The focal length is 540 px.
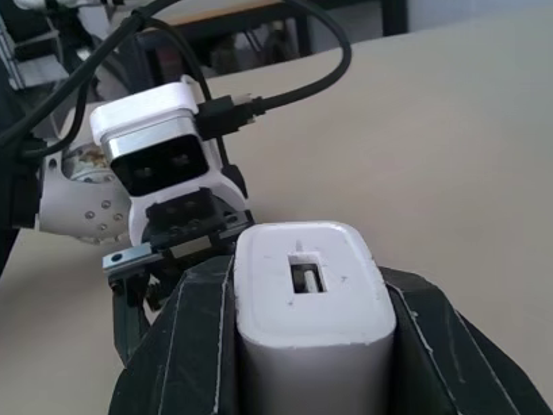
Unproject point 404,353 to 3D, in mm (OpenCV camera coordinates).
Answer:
(17, 19, 70)

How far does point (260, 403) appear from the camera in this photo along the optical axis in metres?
0.07

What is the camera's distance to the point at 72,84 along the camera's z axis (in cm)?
25.6

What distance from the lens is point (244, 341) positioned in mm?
69

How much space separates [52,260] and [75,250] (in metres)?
0.02

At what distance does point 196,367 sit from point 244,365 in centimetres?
1.1

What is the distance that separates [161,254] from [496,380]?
200 mm

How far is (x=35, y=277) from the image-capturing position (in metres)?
0.35

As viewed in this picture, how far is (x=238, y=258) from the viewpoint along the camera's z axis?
0.276 feet

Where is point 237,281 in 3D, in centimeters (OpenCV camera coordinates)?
(-0.6, 1.1, 7.9)

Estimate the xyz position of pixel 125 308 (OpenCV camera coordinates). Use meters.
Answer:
(-0.070, 0.047, 0.243)

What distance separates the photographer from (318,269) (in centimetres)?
8.3

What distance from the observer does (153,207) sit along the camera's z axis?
259mm

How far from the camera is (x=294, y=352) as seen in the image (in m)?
0.07

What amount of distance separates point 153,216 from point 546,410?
214mm

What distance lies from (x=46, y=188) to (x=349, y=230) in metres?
0.26

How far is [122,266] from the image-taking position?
0.25 meters

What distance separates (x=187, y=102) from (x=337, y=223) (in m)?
0.16
